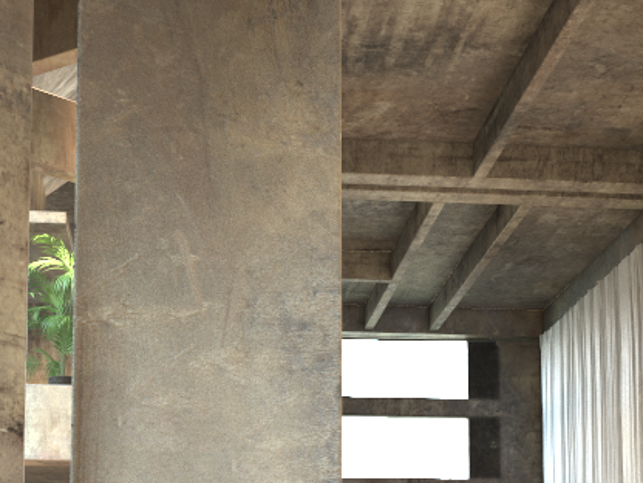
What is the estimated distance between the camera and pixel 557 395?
93.0 ft

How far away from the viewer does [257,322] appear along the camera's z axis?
563cm

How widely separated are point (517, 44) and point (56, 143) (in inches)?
313

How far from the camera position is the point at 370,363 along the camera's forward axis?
58.7 metres

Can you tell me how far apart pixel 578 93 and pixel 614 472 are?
7726 mm

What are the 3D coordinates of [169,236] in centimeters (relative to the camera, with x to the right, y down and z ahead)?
(-62, -2, 570)

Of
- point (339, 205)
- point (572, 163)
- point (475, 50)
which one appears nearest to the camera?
point (339, 205)

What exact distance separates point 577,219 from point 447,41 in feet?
24.3

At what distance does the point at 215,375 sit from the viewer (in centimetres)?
554

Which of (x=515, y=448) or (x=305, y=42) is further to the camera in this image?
(x=515, y=448)

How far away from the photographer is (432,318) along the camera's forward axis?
97.6 feet

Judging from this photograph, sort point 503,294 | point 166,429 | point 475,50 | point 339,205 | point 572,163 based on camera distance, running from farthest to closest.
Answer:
point 503,294
point 572,163
point 475,50
point 339,205
point 166,429

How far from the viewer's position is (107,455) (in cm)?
539

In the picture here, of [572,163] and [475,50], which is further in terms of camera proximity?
[572,163]

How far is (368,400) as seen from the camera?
29786mm

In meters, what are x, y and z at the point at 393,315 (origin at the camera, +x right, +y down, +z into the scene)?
(1.57, 1.60, 30.09)

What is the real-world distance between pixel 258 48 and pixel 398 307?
24337mm

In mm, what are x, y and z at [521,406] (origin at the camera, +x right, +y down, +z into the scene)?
(4443, 3597, 30103)

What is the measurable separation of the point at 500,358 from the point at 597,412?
5.03m

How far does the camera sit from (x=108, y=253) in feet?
18.5

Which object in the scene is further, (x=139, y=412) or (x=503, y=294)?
(x=503, y=294)

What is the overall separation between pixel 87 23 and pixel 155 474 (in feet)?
6.23

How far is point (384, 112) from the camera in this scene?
20.4m
